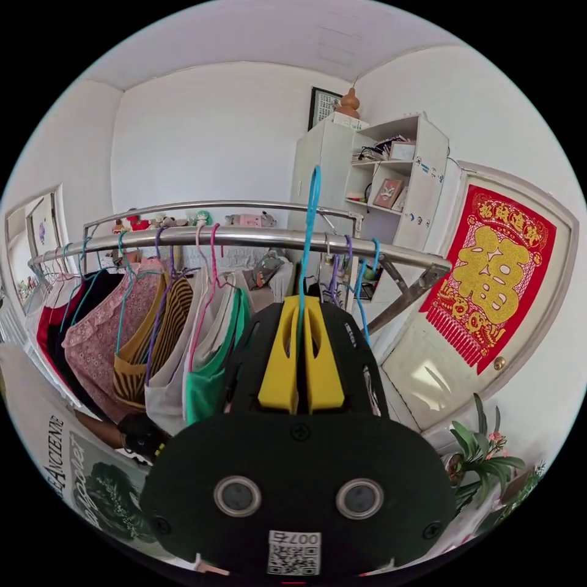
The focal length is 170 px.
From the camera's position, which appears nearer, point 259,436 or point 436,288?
point 259,436

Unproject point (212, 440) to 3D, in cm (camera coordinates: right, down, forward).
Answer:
(-2.6, 4.5, 4.0)

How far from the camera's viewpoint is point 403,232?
0.788 metres

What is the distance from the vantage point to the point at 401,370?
117.7 cm

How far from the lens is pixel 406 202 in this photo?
69.5 cm

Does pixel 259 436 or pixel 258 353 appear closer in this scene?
pixel 259 436

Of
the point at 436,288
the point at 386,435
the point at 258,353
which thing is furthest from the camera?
the point at 436,288

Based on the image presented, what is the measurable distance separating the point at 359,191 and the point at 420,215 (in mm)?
542

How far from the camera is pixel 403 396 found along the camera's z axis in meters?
1.137

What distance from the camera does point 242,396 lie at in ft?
0.195

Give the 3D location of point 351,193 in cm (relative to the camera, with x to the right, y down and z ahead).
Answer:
(44.2, -80.2, 112.2)

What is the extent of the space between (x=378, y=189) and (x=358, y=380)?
3.944 ft

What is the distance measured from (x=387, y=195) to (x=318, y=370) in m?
1.125

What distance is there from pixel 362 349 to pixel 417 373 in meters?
1.415

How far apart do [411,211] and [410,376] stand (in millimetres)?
1169

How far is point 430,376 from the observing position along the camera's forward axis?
0.912 m

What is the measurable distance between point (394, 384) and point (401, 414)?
0.279 metres

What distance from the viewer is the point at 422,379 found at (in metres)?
0.969

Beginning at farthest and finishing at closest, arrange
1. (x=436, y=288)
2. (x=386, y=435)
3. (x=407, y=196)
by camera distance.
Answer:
(x=436, y=288)
(x=407, y=196)
(x=386, y=435)

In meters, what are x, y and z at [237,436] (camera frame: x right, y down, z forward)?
(-0.018, 0.043, 0.042)

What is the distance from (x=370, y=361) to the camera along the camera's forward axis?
70 mm

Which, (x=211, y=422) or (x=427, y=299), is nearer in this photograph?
(x=211, y=422)

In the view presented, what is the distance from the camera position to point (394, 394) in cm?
120.1
